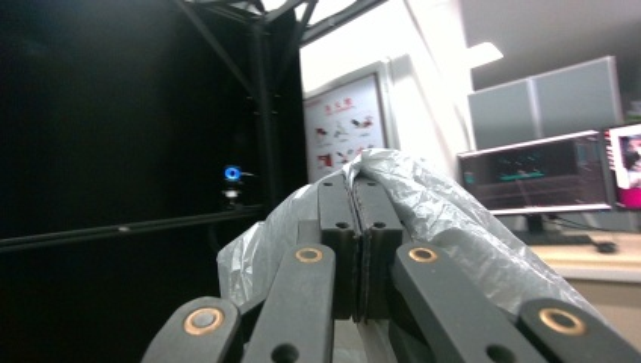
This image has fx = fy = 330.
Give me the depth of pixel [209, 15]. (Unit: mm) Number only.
1556
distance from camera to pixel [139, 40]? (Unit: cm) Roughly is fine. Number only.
135
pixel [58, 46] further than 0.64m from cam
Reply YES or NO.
YES
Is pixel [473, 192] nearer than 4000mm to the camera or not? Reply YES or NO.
YES
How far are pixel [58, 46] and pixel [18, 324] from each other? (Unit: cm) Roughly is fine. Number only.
93
